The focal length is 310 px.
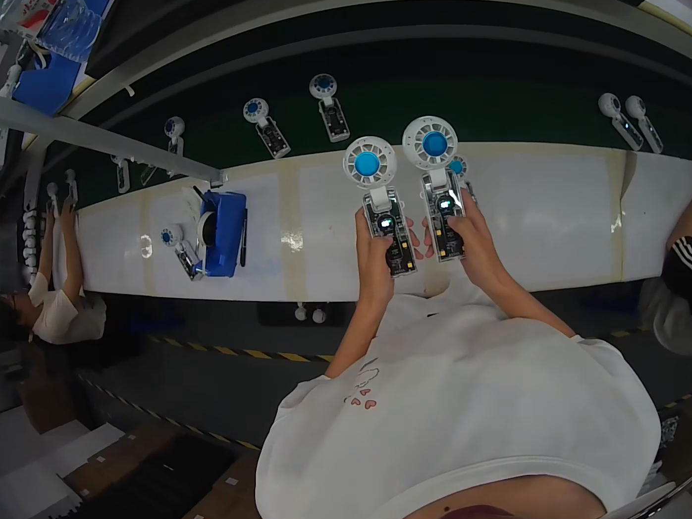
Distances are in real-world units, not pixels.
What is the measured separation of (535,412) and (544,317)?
200 mm

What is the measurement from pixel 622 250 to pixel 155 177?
131.8 centimetres

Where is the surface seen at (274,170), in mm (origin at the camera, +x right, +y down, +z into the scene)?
(-173, -209, 692)

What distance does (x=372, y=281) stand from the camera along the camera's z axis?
13.78 inches

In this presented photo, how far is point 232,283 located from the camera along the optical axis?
73.7 centimetres

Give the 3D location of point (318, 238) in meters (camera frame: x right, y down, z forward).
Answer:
(-0.062, -0.046, 0.677)

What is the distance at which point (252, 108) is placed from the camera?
25.22 inches

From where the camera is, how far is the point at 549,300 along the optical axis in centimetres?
118.2

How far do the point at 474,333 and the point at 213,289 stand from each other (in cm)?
65.3

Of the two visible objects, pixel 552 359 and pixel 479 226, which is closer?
pixel 552 359

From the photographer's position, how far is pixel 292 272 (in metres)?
0.694

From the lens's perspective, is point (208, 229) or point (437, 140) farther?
point (208, 229)

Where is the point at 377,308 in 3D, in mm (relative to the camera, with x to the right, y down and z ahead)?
(39, 60, 370)

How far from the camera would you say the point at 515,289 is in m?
0.336

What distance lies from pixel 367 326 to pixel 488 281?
0.523ft

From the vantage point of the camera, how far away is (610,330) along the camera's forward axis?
108.0 cm

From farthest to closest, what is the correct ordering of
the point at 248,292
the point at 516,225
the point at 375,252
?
the point at 248,292 > the point at 516,225 > the point at 375,252

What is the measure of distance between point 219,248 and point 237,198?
124mm

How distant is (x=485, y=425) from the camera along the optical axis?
19.5 cm

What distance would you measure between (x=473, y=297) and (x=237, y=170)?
0.605 m

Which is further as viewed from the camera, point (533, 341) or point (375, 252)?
point (375, 252)

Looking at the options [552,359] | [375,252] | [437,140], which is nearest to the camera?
[552,359]

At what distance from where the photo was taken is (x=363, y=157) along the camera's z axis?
32.8 centimetres
